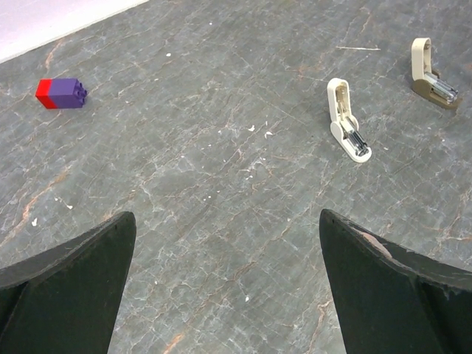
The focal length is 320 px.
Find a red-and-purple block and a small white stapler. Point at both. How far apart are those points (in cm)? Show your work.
Red-and-purple block: at (60, 92), depth ≈ 46.2 cm
Small white stapler: at (345, 125), depth ≈ 42.3 cm
Gap across the image ≈ 40.4 cm
Depth gap = 46.2 - 42.3 = 3.9 cm
Distance = √(gap across the image² + depth gap²) = √(40.4² + 3.9²) = 40.6 cm
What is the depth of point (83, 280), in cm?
9.5
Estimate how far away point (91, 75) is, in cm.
51.6
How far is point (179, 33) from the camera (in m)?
0.546
